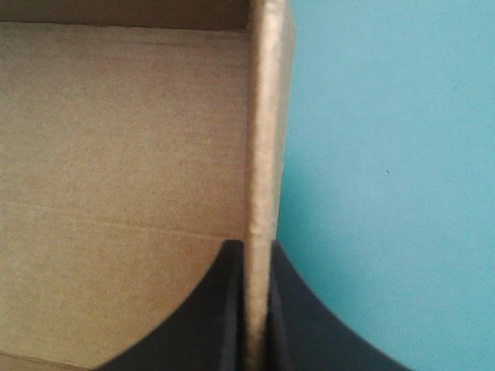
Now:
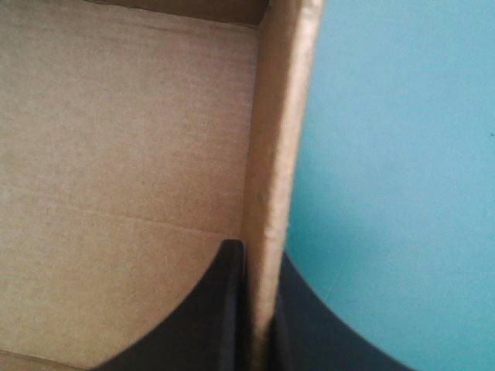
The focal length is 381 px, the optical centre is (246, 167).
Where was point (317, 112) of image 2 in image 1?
[291, 165]
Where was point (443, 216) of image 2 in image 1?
[365, 222]
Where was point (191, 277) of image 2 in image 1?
hidden
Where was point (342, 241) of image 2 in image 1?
[308, 238]
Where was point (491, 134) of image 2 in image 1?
[388, 174]
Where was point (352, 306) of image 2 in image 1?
[315, 278]
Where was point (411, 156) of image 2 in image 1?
[344, 187]
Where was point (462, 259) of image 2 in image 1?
[378, 247]
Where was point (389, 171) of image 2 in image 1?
[332, 196]
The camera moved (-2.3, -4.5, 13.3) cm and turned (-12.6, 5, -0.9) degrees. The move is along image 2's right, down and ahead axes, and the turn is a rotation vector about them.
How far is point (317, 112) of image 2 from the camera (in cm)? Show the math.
In image 1: (291, 165)
Lens distortion: small
Corrected for the turn = (291, 165) rotated by (12.6, -5, 0.9) degrees = (259, 80)
Disparity in x = 259 - 317 = -58 px
Pixels from centre = 259 - 246 = 13 px
Depth = (focal length * move right - pixels from centre * move ahead) / disparity = (381 * (-2.3) - 13 * 13.3) / (-58) = (-876.3 - 172.9) / (-58) = -1049.2 / (-58) = 18.1 cm
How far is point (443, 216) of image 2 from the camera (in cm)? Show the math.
In image 1: (365, 222)
Lens distortion: small
Corrected for the turn = (365, 222) rotated by (12.6, -5, 0.9) degrees = (328, 139)
Disparity in x = 328 - 443 = -115 px
Pixels from centre = 328 - 246 = 82 px
Depth = (focal length * move right - pixels from centre * move ahead) / disparity = (381 * (-2.3) - 82 * 13.3) / (-115) = (-876.3 - 1090.6) / (-115) = -1966.9 / (-115) = 17.1 cm
